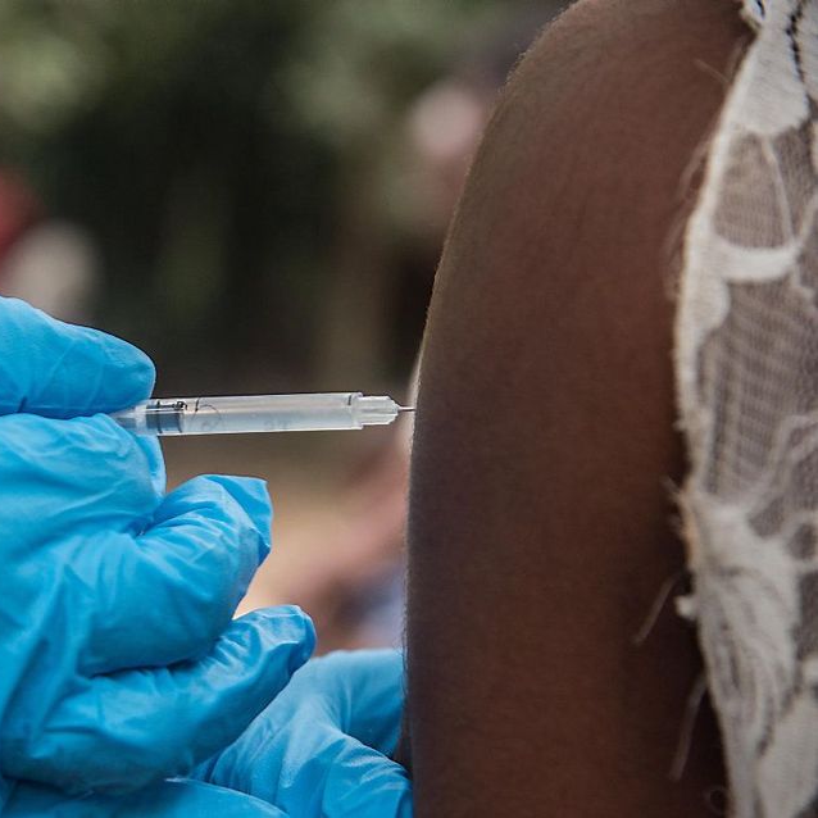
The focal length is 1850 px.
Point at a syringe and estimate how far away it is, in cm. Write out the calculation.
Position in the image: (259, 416)
Edge pixels: (113, 418), (412, 410)
Size in the image = sqrt((412 - 113)^2 + (418 - 410)^2) = 299 px
True size ≈ 5.8 cm
Distance = focal length * true size / size in the image = 1850 * 5.8 / 299 = 35.9 cm
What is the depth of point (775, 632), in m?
0.251
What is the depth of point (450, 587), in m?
0.271
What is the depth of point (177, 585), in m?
0.313
